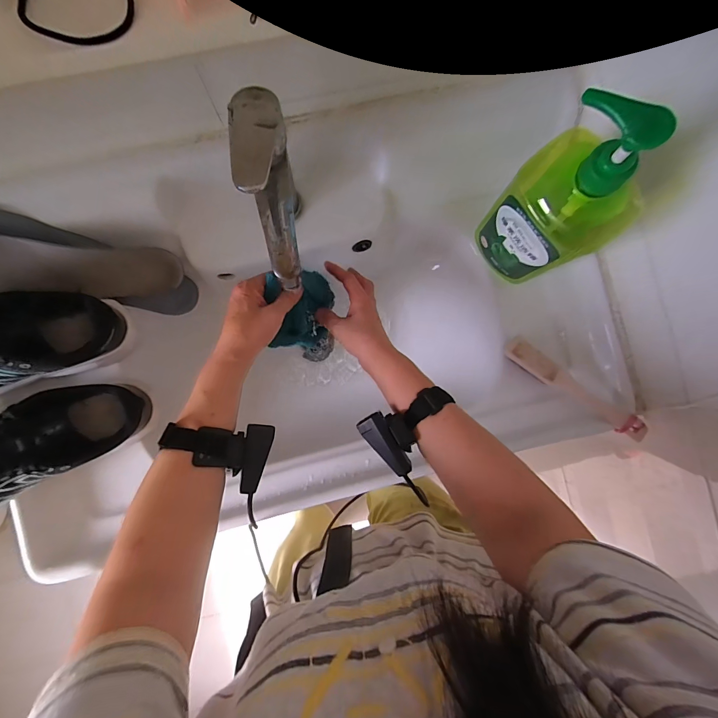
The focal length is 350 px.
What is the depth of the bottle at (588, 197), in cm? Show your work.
Opposite edges: (656, 104), (508, 281)
Actual size across the view ≈ 24.1 cm
Size in pixels = √((656 - 508)² + (281 - 104)²) = 231 px
Depth = focal length × actual size / size in pixels = 350 × 24.1 / 231 = 36.5 cm
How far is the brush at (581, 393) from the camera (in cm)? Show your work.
Opposite edges: (507, 343), (644, 436)
Actual size across the view ≈ 22.8 cm
Size in pixels = √((644 - 507)² + (436 - 343)²) = 166 px
Depth = focal length × actual size / size in pixels = 350 × 22.8 / 166 = 48.1 cm
